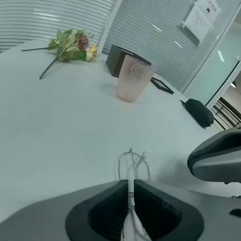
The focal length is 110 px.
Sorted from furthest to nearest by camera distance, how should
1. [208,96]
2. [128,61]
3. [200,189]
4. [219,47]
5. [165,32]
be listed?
[208,96], [219,47], [165,32], [128,61], [200,189]

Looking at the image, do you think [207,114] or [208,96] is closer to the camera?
[207,114]

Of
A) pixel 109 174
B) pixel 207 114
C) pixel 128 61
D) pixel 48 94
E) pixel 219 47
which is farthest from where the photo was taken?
pixel 219 47

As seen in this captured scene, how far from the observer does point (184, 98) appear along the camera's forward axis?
0.62m

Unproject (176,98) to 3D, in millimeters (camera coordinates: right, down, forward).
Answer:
(288, -121, 522)

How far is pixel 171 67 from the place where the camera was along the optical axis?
95.5cm

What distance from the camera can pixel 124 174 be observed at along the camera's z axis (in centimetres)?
12.4

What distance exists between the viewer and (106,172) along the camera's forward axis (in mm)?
118

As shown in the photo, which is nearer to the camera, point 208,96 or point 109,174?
point 109,174

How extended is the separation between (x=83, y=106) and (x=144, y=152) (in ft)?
0.45

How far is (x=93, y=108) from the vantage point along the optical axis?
0.20m

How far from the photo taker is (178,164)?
16.8 cm

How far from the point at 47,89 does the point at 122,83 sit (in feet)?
0.52

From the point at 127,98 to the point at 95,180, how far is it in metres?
0.20

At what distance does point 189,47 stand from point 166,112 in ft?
3.31

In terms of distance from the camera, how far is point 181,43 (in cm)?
79.1

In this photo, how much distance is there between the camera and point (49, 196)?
3.07 inches

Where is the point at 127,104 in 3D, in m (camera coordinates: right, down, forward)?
(0.015, -0.038, 0.260)

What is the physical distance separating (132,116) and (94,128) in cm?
9.4

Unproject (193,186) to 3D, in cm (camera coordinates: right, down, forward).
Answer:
(12.2, 11.0, 13.8)

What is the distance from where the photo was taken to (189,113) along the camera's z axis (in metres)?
0.42

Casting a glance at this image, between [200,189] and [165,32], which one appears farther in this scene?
[165,32]

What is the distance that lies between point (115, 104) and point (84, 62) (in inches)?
11.38
